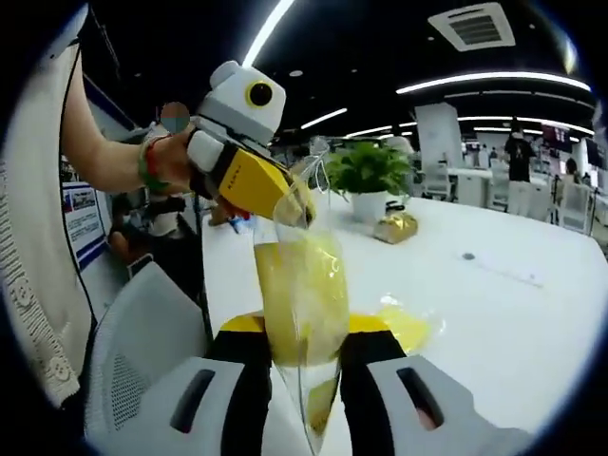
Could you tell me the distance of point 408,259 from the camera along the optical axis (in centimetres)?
47.6

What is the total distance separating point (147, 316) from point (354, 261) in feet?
1.598

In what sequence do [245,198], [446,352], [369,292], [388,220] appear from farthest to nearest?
[388,220], [369,292], [446,352], [245,198]

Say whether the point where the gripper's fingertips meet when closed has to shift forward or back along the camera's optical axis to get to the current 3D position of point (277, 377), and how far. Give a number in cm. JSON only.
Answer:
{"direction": "forward", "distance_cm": 9.4}

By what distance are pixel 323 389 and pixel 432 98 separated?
5838mm

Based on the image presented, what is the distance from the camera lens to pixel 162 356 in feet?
0.587

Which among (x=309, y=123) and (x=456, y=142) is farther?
(x=309, y=123)

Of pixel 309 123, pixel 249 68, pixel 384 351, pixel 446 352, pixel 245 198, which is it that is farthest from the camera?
pixel 309 123

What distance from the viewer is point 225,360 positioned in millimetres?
60

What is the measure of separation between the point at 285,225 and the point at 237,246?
734 millimetres

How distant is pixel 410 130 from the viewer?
4379 mm

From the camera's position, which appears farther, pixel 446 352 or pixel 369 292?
pixel 369 292

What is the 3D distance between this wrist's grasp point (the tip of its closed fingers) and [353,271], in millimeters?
371

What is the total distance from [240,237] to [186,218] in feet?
1.315

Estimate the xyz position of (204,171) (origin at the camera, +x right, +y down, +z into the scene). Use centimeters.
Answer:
(-6.2, -3.4, 11.0)

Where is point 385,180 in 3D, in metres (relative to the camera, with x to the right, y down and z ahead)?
(0.294, -0.165, 0.687)

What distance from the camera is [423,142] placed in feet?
13.684

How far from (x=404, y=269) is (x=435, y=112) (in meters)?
5.464

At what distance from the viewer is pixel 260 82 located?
144mm

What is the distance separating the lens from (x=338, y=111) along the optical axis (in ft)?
14.950

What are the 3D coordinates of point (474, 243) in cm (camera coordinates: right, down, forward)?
(52.7, 5.6, 46.0)

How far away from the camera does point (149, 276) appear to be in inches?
10.54

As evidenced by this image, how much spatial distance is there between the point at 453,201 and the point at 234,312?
333.6 cm

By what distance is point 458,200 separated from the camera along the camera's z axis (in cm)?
239.5

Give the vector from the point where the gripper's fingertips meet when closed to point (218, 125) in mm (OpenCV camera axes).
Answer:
(-85, -140, 16)

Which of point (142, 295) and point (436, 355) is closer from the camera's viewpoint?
point (436, 355)

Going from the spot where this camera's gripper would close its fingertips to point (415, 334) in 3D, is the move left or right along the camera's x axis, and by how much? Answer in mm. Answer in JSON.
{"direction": "right", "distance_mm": 136}
